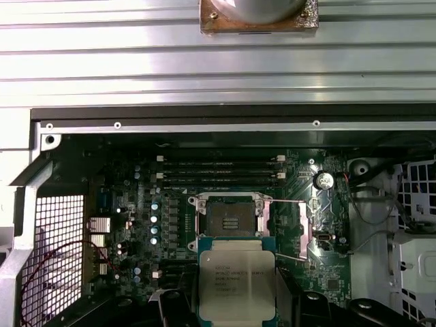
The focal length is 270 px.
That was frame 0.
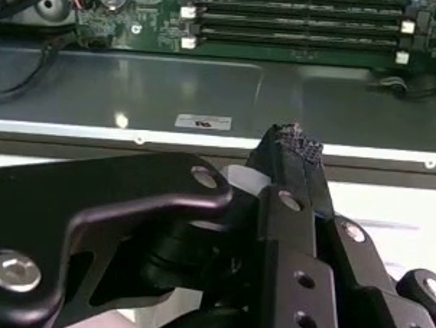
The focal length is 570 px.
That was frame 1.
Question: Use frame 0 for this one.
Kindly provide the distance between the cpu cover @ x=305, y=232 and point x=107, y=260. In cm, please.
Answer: approx 23.5 cm

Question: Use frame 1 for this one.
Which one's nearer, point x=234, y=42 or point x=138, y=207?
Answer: It's point x=138, y=207.

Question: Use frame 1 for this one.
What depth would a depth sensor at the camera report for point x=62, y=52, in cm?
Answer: It's 41.7 cm away.

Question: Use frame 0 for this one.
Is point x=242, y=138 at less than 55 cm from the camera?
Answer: yes

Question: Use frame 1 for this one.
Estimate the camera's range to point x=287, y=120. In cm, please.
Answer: It's about 32.4 cm away.

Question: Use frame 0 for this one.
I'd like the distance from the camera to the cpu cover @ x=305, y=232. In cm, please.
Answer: Depth: 32.4 cm.

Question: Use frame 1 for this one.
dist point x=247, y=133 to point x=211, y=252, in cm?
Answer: I get 19.5 cm.

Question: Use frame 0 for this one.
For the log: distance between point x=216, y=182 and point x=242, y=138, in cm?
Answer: 7.0 cm or so.

